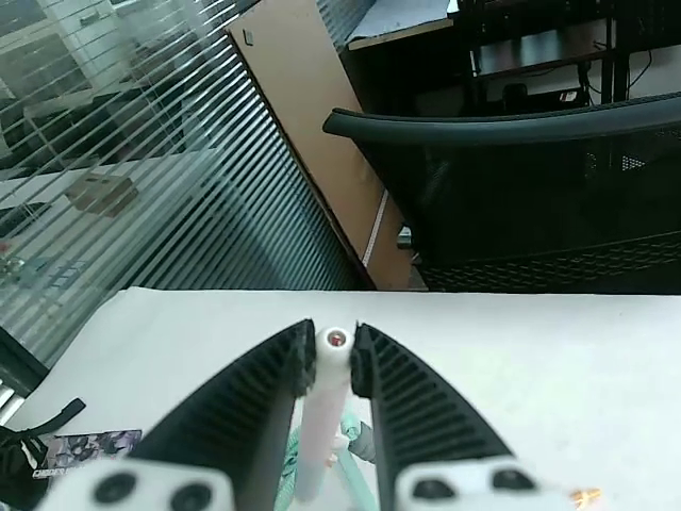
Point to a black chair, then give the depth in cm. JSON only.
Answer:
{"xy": [511, 181], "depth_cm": 57.8}

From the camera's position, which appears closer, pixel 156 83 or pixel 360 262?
pixel 156 83

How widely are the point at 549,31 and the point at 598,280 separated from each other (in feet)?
2.481

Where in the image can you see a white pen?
[321,416]

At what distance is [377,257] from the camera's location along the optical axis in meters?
1.359

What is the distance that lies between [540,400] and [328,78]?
3.407 ft

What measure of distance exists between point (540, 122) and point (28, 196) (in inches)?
26.61

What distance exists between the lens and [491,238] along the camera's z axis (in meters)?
0.677

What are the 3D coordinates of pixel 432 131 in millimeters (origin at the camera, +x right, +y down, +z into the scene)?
(84, -128, 495)

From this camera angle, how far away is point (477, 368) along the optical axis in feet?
1.580

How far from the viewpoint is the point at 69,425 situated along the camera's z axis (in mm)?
589

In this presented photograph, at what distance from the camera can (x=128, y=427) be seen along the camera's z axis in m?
0.559

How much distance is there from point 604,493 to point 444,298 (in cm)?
24.9

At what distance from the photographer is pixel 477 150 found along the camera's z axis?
1.748 ft

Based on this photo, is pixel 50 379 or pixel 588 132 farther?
pixel 50 379

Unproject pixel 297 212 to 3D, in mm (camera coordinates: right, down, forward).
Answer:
(-142, -114, 1263)

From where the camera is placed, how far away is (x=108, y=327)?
715mm

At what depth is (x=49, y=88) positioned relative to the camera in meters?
0.698

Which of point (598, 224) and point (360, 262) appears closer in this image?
point (598, 224)
